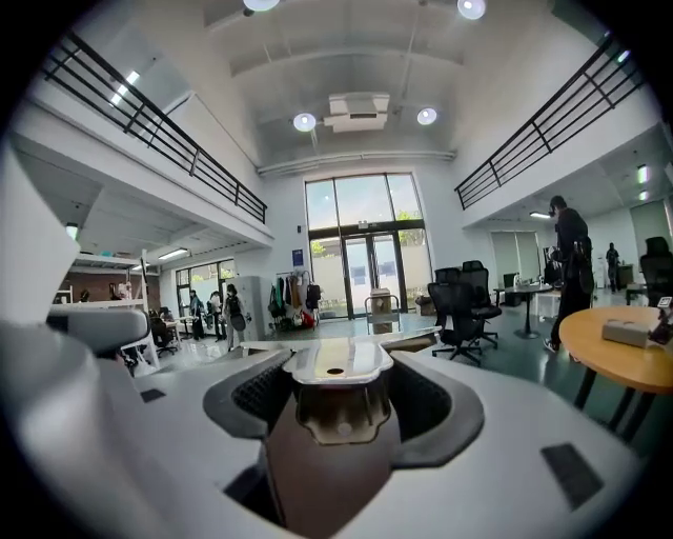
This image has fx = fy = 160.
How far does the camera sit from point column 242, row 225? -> 286.4 centimeters
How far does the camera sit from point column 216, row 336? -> 382.0 centimeters
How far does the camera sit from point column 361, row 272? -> 434.8 centimeters
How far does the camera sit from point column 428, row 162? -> 409.7 centimeters
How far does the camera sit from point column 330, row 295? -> 434.4 centimeters
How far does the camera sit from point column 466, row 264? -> 201.2 centimeters
